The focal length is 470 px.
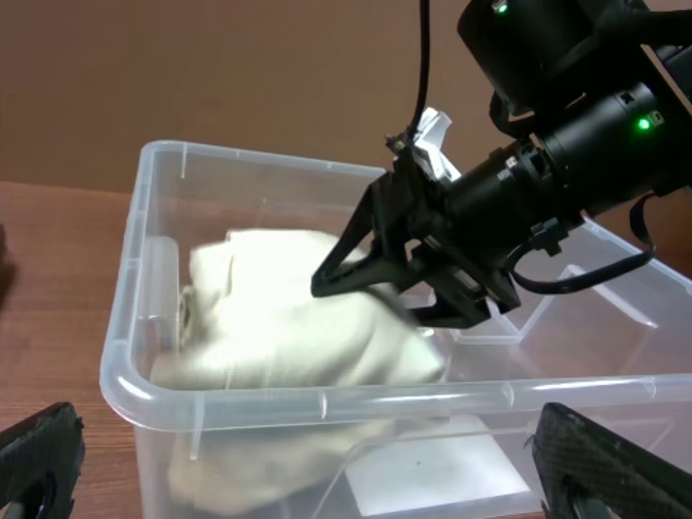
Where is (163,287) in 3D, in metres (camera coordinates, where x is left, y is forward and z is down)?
(0.102, 0.254, 0.016)

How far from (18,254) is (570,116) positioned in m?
0.446

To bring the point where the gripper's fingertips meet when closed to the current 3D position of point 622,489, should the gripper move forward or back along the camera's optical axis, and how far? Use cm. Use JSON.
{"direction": "back", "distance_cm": 2.2}

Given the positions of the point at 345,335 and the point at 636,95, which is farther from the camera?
the point at 345,335

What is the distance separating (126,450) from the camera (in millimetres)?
271

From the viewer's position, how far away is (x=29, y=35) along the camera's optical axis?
444mm

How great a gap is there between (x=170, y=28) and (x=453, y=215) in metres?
0.398

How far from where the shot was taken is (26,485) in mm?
73

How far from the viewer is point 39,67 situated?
46.1 centimetres

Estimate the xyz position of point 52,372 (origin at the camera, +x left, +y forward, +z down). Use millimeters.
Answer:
(199, 302, 77)

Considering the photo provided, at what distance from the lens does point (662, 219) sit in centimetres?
84.5

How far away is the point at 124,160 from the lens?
0.538m

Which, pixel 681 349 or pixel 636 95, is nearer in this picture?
pixel 636 95

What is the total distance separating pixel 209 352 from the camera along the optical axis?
0.769ft

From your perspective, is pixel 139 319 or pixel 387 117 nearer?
pixel 139 319

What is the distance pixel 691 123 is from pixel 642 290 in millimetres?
211

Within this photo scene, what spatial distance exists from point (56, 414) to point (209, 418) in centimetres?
6.6

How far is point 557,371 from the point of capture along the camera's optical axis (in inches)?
17.29

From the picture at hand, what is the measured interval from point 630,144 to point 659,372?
22.7 cm

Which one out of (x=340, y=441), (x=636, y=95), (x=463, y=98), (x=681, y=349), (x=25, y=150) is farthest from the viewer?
(x=463, y=98)

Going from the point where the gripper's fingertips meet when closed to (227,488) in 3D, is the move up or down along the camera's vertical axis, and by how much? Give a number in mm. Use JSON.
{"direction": "down", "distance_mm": 56}

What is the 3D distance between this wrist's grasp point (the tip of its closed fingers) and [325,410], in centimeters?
6.7

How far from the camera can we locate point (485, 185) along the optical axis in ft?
0.782

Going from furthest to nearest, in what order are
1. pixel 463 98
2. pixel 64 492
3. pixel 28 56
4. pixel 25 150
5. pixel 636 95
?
pixel 463 98 → pixel 25 150 → pixel 28 56 → pixel 636 95 → pixel 64 492

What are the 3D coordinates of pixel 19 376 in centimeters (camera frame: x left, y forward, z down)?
(21.6, 29.2, 7.8)

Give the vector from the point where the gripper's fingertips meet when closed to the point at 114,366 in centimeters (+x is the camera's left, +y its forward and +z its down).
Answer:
(6.8, 5.4, 0.1)

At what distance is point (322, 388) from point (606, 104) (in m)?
0.175
